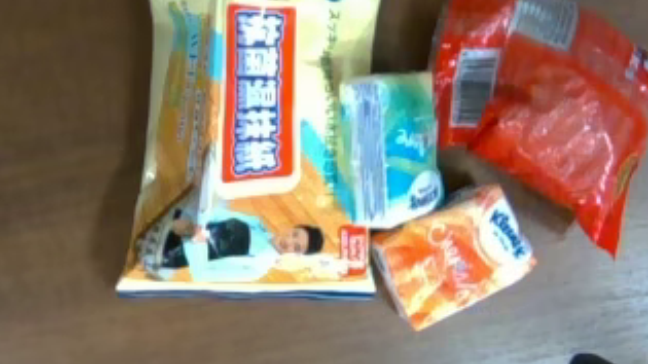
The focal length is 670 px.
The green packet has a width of 0.043m.
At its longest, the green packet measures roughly 0.072m.
